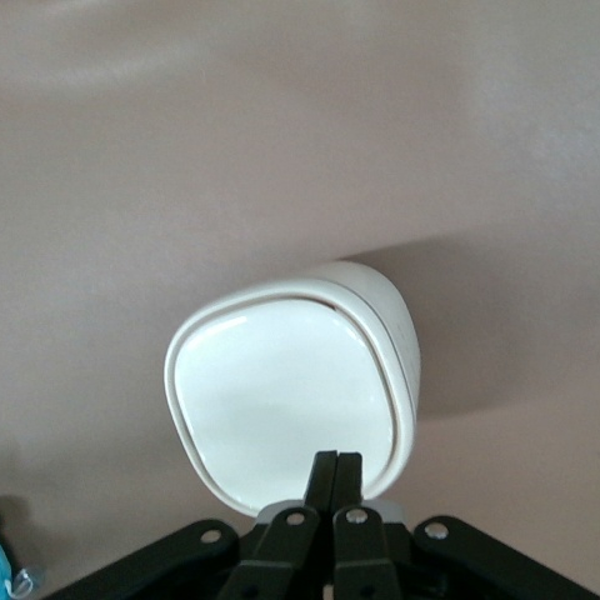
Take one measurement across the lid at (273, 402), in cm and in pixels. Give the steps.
Real span: about 12.4 cm
Edge pixels: (179, 429), (401, 367)
Span in pixels = sqrt((401 - 179)^2 + (429 - 367)^2) = 230 px
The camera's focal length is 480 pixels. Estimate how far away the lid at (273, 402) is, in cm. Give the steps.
Distance from the camera = focal length * real span / span in pixels = 480 * 12.4 / 230 = 25.9 cm
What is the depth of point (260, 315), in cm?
23.5
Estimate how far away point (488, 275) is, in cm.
34.7
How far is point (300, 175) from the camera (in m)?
0.352
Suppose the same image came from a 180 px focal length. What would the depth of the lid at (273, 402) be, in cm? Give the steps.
Distance from the camera = focal length * real span / span in pixels = 180 * 12.4 / 230 = 9.7 cm
